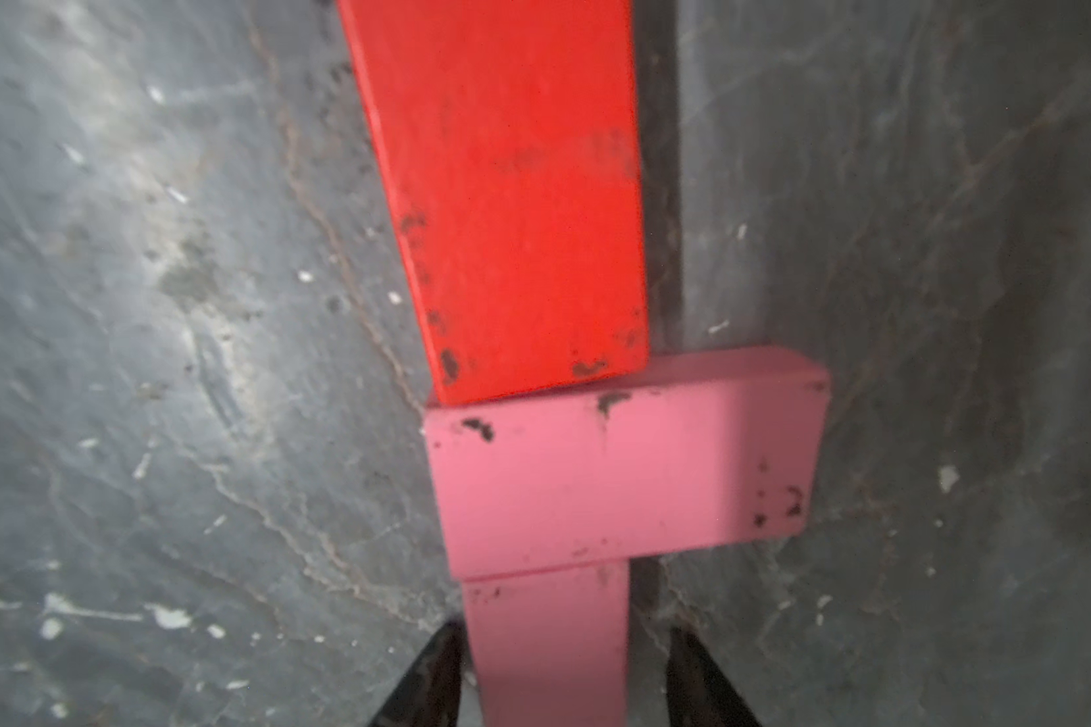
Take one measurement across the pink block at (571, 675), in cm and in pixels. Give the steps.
Actual span ≈ 2.7 cm
Edges: (477, 675), (625, 675)
Span in pixels = 625 − 477 = 148 px
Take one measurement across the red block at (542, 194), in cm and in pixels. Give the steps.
Actual span ≈ 3.0 cm
Edges: (389, 202), (639, 189)
Span in pixels = √((639 − 389)² + (202 − 189)²) = 250 px
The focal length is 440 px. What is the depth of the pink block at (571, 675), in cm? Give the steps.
Distance from the camera = focal length × actual span / span in pixels = 440 × 2.7 / 148 = 8.0 cm
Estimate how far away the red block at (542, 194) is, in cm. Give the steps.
Distance from the camera = focal length × actual span / span in pixels = 440 × 3.0 / 250 = 5.3 cm
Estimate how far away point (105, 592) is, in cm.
8.2
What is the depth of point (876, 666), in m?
0.120
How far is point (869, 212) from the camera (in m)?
0.075
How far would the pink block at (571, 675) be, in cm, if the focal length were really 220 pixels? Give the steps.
Distance from the camera = focal length × actual span / span in pixels = 220 × 2.7 / 148 = 4.0 cm
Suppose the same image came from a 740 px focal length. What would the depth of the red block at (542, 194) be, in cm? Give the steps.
Distance from the camera = focal length × actual span / span in pixels = 740 × 3.0 / 250 = 8.9 cm
